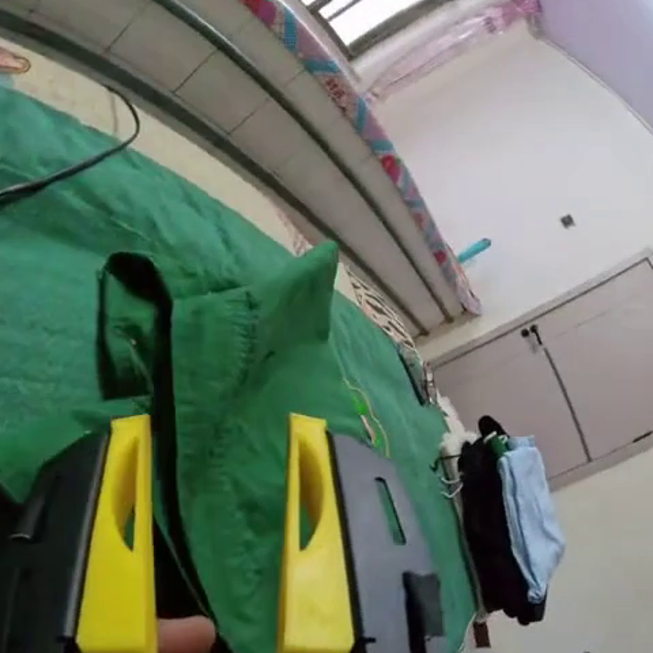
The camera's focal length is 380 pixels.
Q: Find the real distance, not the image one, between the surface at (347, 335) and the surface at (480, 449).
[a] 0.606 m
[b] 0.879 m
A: [a] 0.606 m
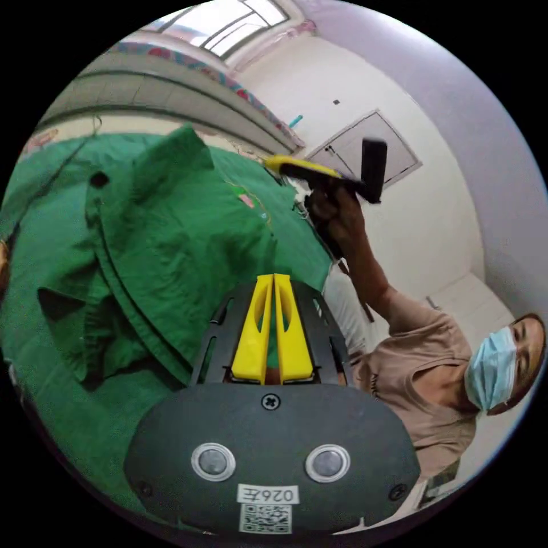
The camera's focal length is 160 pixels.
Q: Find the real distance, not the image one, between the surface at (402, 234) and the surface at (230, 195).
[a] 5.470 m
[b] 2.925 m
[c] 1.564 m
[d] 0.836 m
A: [b] 2.925 m
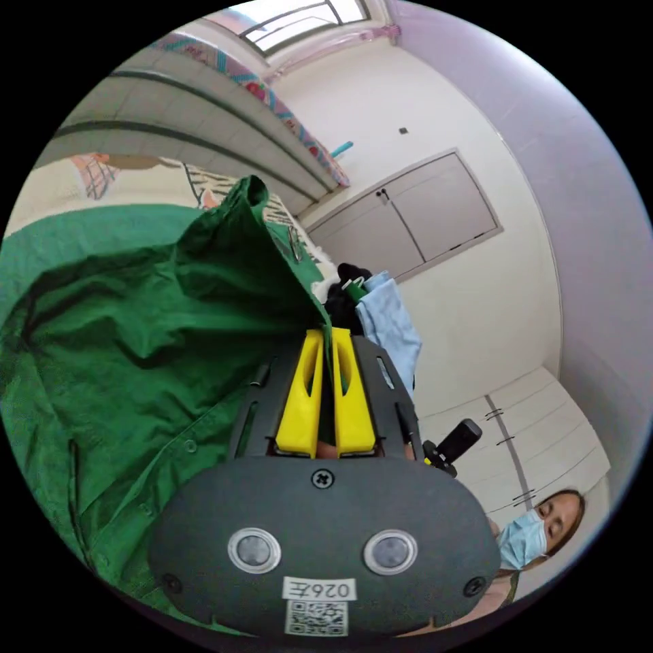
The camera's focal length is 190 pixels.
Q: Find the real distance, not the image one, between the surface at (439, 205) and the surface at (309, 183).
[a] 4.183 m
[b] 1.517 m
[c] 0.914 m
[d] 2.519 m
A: [b] 1.517 m
